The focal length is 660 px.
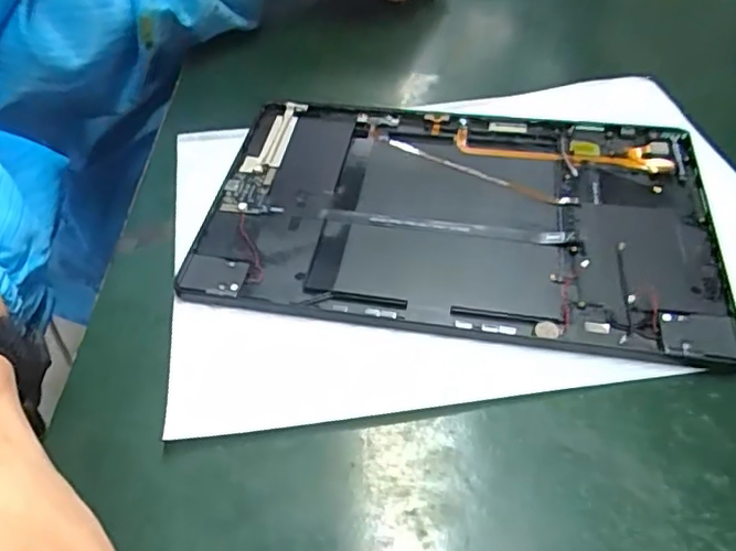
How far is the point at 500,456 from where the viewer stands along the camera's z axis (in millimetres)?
240

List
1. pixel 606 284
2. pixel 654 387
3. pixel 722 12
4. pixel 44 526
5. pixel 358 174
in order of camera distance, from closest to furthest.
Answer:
pixel 44 526 < pixel 654 387 < pixel 606 284 < pixel 358 174 < pixel 722 12

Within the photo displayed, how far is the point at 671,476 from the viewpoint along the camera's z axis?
0.772ft

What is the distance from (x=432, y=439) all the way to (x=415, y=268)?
8.6 cm

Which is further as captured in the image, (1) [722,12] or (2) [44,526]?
(1) [722,12]

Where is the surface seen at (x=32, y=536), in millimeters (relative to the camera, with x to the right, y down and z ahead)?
(-94, 73, 179)

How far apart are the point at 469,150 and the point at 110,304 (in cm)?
20.6

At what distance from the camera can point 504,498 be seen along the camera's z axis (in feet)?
0.75

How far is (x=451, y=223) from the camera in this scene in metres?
0.32

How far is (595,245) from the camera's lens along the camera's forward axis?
30.6cm

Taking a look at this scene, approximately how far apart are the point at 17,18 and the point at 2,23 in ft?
0.04

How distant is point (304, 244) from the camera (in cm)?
31.3

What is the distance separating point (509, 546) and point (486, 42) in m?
0.39

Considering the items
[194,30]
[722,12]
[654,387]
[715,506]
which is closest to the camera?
[715,506]

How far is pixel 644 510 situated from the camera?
0.23m

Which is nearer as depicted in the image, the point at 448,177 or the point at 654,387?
the point at 654,387

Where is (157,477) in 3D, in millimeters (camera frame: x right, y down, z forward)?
(-75, 72, 231)

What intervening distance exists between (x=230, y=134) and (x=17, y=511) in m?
0.24

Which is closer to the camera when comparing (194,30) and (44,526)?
(44,526)

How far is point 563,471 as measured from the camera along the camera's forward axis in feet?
0.78

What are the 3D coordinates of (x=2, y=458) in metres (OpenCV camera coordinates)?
(-0.111, 0.056, 0.194)

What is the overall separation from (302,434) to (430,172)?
0.559 ft

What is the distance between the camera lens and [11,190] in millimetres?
267
